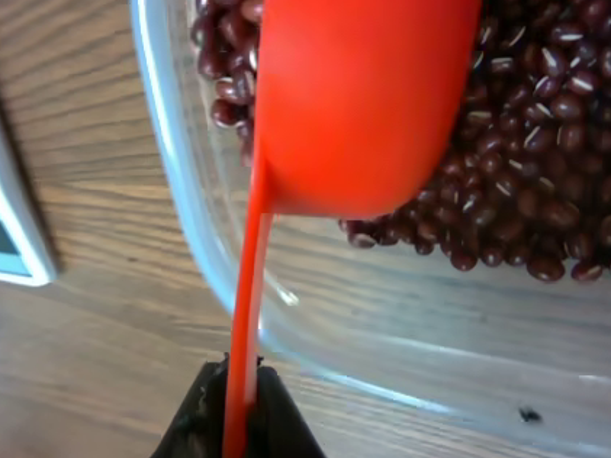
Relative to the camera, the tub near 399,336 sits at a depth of 0.185 m.
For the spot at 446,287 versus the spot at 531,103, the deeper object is the spot at 446,287.
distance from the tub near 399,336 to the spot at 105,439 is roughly 0.268 m
